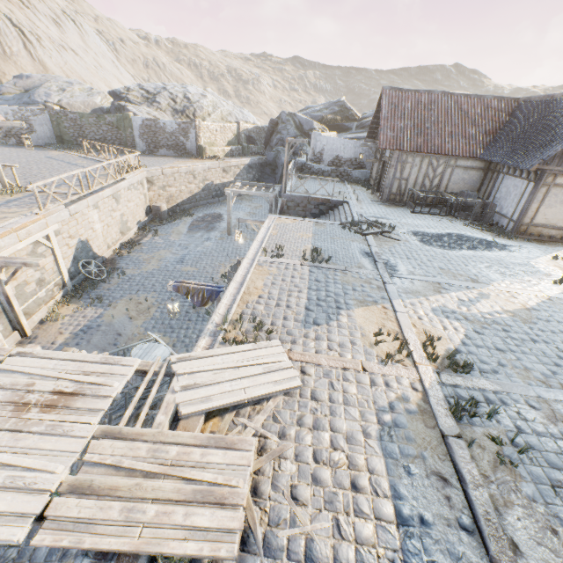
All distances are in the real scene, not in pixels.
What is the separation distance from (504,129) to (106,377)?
20.9 metres

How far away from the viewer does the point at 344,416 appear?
4438 millimetres

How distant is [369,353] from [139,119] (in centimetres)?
2906

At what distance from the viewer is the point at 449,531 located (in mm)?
3266

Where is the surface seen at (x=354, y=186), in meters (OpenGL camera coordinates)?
(5.44, 7.15, -21.09)

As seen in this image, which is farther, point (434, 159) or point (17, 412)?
point (434, 159)

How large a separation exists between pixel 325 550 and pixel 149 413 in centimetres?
538

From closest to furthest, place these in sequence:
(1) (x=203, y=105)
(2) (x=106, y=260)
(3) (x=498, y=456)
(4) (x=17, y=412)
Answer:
1. (4) (x=17, y=412)
2. (3) (x=498, y=456)
3. (2) (x=106, y=260)
4. (1) (x=203, y=105)

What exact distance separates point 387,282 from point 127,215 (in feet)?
52.5

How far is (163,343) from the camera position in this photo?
7.85 meters

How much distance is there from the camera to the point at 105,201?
1474 centimetres

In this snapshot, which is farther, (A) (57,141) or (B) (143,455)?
(A) (57,141)

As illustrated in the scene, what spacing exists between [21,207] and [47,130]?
2026 cm

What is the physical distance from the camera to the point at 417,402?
478 cm

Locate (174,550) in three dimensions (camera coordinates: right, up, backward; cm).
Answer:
(-103, -260, -272)

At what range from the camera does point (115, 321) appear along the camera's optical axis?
35.5 ft

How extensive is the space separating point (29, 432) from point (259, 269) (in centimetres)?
595

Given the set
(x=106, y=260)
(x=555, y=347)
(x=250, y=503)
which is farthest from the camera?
(x=106, y=260)

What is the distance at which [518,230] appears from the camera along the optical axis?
13.2m

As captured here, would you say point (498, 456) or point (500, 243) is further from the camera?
point (500, 243)

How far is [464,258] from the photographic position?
10.5 meters

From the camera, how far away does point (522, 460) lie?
13.3 feet

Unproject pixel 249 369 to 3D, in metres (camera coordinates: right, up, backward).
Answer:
(-0.56, -1.52, -4.90)
